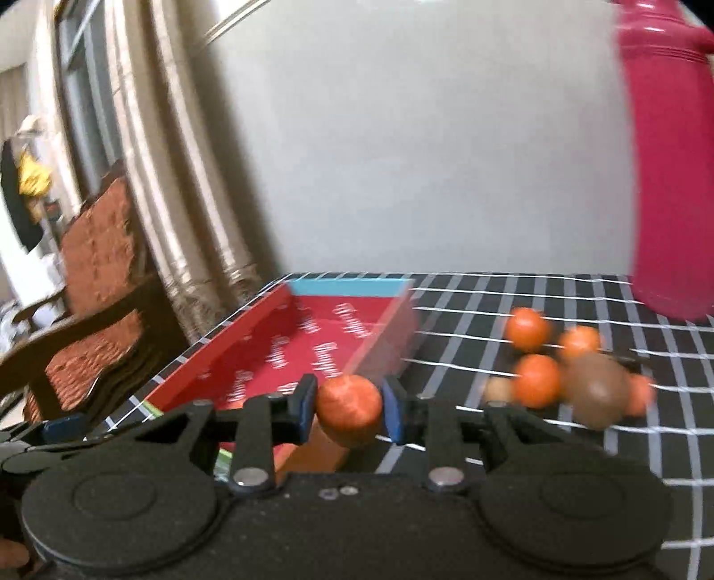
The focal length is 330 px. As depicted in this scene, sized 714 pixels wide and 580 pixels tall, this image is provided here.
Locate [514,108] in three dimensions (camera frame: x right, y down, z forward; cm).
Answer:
(20.9, -24.8, 32.8)

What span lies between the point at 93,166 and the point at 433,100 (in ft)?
6.474

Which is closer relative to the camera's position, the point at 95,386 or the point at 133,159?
the point at 133,159

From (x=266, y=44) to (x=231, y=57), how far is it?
3.85 inches

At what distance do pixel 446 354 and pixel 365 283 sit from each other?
0.387ft

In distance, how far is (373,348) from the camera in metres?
0.256

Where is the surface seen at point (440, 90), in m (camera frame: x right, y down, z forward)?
(0.122, -0.286, 0.366)

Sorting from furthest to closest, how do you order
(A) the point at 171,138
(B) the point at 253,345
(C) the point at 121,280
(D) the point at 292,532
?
1. (C) the point at 121,280
2. (A) the point at 171,138
3. (B) the point at 253,345
4. (D) the point at 292,532

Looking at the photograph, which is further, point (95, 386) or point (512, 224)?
point (95, 386)

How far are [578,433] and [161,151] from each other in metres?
0.752

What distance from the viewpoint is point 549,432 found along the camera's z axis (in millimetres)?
70

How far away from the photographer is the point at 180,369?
0.286 metres

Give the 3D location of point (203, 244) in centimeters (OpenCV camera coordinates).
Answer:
(-30.3, -12.2, 63.4)

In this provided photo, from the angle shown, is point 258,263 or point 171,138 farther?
point 258,263

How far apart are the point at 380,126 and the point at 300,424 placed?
1.510 feet

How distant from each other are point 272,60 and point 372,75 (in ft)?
0.662

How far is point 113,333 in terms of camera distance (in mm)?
1022

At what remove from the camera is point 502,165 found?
378 mm

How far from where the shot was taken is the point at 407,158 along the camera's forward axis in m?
0.446

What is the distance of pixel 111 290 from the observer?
861mm

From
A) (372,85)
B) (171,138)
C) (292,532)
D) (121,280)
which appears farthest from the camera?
(121,280)

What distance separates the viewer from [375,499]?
0.051m

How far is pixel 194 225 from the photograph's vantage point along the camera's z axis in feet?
2.016
